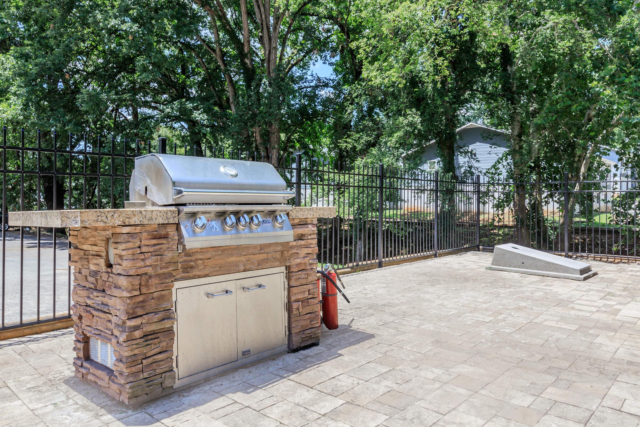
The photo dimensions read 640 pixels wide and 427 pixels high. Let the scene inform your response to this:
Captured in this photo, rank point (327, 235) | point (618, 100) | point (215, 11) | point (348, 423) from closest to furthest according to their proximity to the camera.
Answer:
1. point (348, 423)
2. point (327, 235)
3. point (618, 100)
4. point (215, 11)

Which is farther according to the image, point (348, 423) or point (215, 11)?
point (215, 11)

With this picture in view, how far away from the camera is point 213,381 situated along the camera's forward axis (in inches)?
131

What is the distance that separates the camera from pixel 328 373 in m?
3.52

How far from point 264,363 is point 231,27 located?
52.4 ft

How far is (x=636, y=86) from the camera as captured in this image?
1046 cm

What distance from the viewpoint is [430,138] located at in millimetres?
14422

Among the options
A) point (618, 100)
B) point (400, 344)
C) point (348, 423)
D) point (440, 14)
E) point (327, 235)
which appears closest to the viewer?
point (348, 423)

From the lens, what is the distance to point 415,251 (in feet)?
35.4

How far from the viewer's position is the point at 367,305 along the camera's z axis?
5.96m

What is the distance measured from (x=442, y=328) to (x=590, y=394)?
180cm

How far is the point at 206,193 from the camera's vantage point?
125 inches

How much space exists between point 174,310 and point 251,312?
724 mm

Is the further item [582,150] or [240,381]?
[582,150]

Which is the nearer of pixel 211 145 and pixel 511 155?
pixel 511 155

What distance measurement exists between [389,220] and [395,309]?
163 inches

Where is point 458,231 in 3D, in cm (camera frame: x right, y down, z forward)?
(426, 55, 1233)

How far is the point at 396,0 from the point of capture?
43.4 feet

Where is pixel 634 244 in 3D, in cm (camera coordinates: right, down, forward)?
(762, 76, 972)

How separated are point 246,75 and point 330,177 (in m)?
8.67

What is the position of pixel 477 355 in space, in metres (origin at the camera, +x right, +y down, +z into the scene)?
(1.55, 1.40, 3.96)

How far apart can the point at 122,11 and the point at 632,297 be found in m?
15.0

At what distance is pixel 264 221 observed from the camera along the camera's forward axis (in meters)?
3.56
